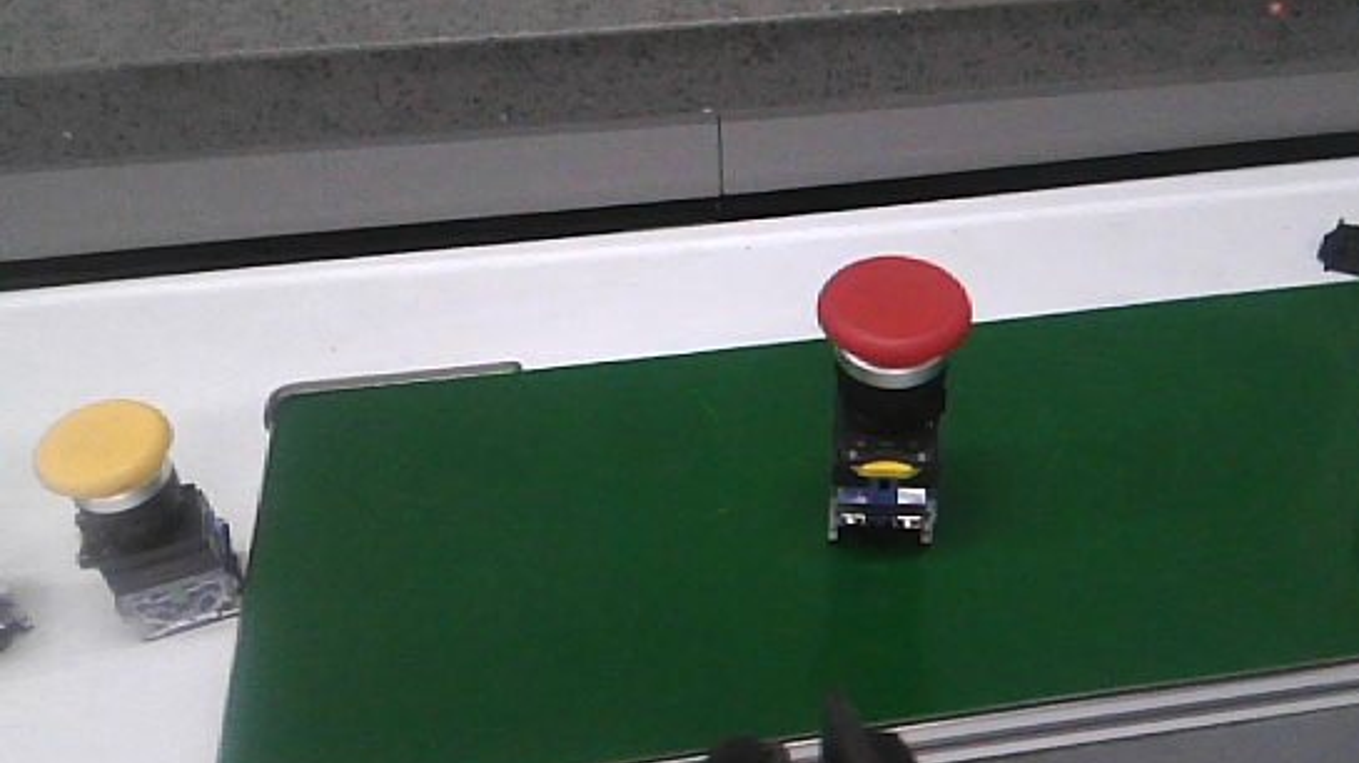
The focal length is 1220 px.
From the camera's view, is the claim 'the yellow button located at (108, 450) is not right of the red-capped button located at (893, 312)' mistaken?
Answer: no
Answer false or true: the yellow button located at (108, 450) is to the right of the red-capped button located at (893, 312).
Answer: false
